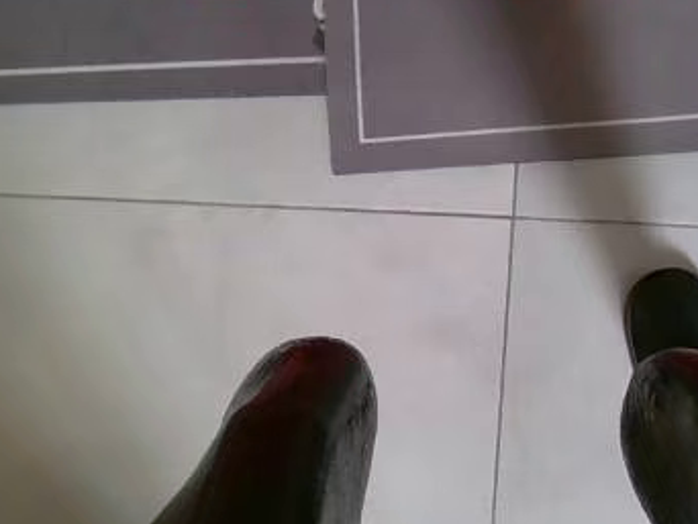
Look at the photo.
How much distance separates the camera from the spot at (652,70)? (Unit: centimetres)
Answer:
60.1 cm
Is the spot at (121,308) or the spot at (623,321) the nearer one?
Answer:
the spot at (623,321)
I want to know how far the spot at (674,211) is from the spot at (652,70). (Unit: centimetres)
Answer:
10.6 cm
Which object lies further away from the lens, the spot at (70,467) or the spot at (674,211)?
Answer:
the spot at (70,467)
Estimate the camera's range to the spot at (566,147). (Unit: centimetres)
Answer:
62.1 cm
